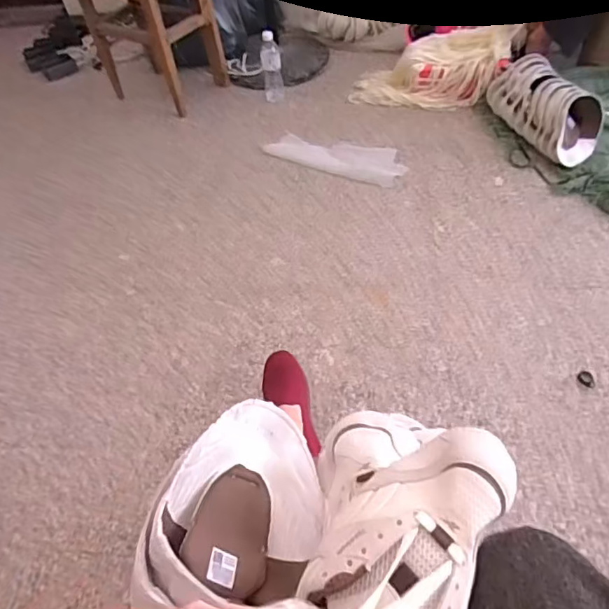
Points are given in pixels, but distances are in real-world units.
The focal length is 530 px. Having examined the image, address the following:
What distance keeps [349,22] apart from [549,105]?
837mm

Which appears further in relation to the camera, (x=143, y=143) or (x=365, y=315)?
(x=143, y=143)

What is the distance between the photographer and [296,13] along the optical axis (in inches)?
78.78

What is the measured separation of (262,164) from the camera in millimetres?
1501

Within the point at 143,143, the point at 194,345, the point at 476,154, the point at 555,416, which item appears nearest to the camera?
the point at 555,416

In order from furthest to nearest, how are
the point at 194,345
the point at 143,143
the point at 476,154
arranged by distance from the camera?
the point at 143,143, the point at 476,154, the point at 194,345

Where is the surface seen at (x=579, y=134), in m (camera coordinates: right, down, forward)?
(0.733, -0.455, 1.410)

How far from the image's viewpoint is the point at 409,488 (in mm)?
401

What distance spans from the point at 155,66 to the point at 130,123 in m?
0.271

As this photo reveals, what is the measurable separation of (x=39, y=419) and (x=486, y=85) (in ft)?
4.883

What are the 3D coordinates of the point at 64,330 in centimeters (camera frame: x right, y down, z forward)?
(-51.4, 5.5, 113.3)

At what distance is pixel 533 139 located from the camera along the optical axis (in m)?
1.437

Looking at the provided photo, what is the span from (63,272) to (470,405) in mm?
944

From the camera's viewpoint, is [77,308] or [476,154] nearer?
[77,308]

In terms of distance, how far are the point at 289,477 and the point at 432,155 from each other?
120.4 centimetres

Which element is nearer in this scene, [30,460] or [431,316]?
[30,460]

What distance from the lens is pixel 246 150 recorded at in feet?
5.090

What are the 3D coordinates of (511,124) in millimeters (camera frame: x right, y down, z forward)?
(584, -509, 1493)

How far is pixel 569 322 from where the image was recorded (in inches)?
42.14

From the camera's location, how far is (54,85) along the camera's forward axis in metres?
1.902

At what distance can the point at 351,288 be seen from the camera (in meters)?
1.174

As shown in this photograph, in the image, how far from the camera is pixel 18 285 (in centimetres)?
121.9

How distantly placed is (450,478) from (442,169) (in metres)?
1.186
